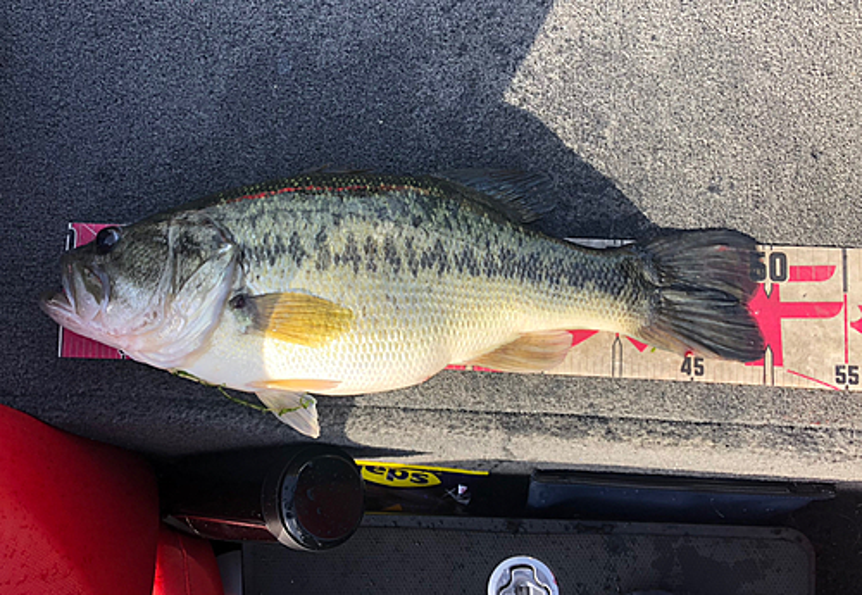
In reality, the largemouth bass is 14.5 cm wide.
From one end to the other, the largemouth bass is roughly 48.5 cm.
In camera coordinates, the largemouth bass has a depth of 42.9 cm.
